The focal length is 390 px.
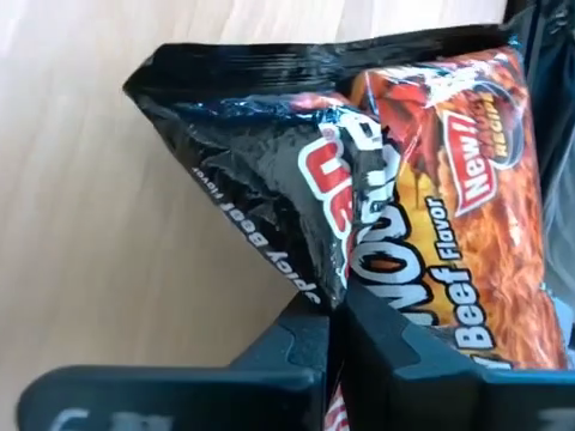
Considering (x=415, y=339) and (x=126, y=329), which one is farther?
(x=126, y=329)

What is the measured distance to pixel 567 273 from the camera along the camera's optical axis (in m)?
0.468

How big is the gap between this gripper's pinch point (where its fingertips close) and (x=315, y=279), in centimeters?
3.3

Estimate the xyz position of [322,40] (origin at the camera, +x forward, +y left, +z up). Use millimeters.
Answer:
(139, -13, 63)

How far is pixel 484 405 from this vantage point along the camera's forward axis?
0.116 ft

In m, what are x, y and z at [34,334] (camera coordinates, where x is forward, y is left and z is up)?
(0.092, 0.061, -0.029)

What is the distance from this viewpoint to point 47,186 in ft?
0.305

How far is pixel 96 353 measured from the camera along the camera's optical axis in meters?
0.100

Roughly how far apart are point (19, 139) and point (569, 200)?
51.8 cm

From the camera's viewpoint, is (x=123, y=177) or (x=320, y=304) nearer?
(x=320, y=304)

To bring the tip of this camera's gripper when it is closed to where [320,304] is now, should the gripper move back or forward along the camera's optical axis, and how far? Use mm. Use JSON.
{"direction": "back", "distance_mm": 29}

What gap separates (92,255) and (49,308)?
16mm

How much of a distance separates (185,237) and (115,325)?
0.030m

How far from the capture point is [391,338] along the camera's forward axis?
0.222 feet

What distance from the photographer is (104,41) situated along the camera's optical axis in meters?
0.099

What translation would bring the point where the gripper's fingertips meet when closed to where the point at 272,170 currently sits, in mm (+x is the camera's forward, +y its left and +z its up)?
(-37, 14, 28)

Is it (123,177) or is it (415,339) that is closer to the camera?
(415,339)

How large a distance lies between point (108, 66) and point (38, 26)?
0.053ft

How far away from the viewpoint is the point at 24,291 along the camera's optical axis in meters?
0.091

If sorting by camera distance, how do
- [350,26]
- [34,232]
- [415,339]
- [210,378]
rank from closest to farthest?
[210,378]
[415,339]
[34,232]
[350,26]

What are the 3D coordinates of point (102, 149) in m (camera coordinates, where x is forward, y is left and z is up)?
(0.099, 0.047, 0.017)

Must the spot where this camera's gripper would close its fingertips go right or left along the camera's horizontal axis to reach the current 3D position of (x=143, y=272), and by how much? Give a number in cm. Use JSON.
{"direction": "left", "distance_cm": 5.1}

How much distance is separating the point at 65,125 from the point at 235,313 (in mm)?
71

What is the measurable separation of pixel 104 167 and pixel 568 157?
487 millimetres

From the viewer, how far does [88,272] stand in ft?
0.323

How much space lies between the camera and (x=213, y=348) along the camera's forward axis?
11.9 cm

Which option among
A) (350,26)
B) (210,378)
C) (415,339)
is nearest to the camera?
(210,378)
